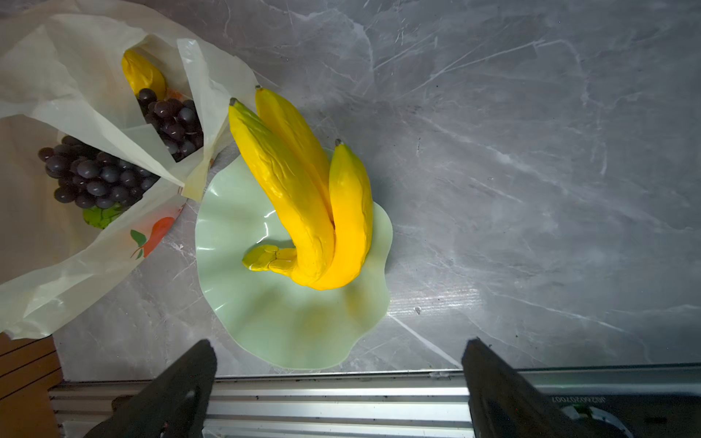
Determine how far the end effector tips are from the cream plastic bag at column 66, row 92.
0.271m
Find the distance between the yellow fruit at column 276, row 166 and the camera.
0.168m
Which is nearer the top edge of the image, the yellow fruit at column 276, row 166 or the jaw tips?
the yellow fruit at column 276, row 166
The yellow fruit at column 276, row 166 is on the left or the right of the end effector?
left
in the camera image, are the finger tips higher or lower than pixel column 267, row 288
lower
